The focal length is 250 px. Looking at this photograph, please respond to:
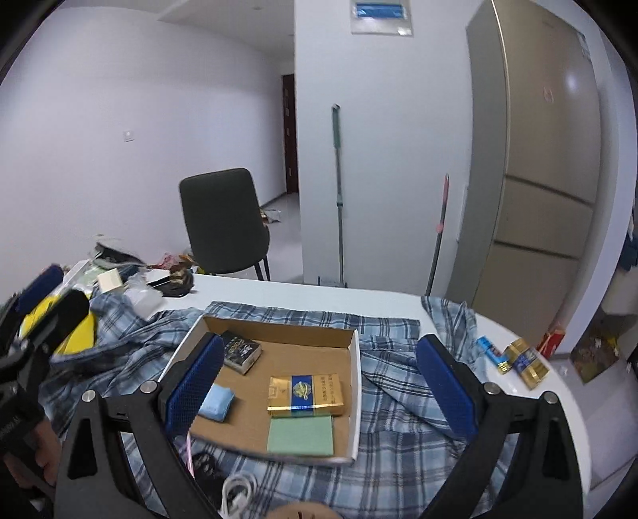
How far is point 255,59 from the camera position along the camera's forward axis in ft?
7.98

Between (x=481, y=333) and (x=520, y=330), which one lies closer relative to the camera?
(x=481, y=333)

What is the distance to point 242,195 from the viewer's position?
3.394 feet

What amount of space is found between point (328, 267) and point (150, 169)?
1.64 meters

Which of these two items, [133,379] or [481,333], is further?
[481,333]

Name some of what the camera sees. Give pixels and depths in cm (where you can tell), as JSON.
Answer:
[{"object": "white cable", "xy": [239, 491]}, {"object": "dark chair", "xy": [223, 224], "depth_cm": 107.8}, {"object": "light blue wipes pack", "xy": [217, 401], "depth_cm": 23.7}, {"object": "blue plaid shirt", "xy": [398, 403], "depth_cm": 25.7}, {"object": "fridge", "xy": [538, 160]}, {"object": "black tissue pack", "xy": [241, 351], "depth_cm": 31.4}]

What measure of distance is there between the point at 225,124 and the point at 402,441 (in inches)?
118.80

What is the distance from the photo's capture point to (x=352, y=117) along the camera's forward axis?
111.2 centimetres

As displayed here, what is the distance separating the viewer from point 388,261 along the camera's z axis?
144.7cm

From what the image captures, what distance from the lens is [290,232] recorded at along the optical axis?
9.500 feet

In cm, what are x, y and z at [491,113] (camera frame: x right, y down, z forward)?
(70.3, -61.8, 66.0)

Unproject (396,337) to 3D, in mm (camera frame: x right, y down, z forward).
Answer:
(126, 112, 363)

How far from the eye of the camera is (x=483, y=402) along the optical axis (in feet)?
0.19

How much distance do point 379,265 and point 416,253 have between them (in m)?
0.24

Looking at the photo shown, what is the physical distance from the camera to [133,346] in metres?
0.29

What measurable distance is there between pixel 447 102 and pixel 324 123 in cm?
67.8

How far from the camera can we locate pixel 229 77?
6.912 feet

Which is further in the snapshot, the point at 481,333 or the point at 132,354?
the point at 481,333
